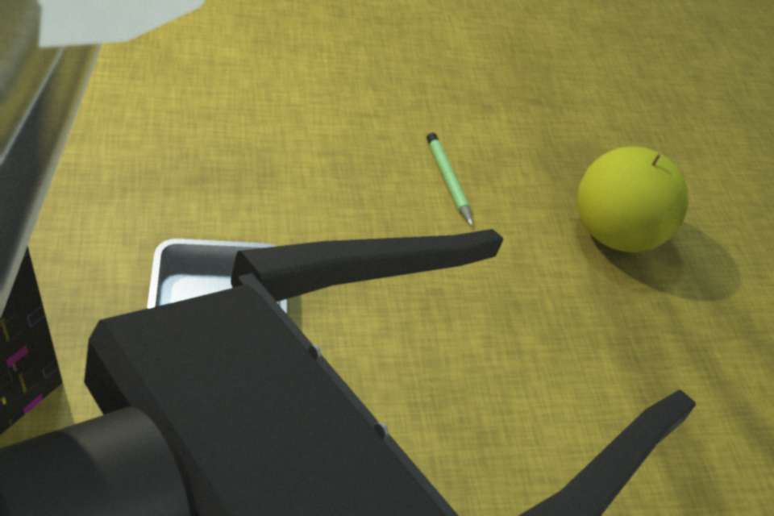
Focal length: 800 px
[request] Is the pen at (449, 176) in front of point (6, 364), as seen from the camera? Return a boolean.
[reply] false
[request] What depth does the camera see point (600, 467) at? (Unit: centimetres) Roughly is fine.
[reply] 25 cm
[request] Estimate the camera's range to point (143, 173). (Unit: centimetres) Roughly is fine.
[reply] 60 cm
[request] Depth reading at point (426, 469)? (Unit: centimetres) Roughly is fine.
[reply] 49 cm
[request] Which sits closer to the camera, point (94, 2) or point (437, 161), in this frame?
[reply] point (94, 2)
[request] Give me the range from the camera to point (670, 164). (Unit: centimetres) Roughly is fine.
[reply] 60 cm
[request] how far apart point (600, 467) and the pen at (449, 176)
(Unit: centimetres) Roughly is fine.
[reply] 41 cm
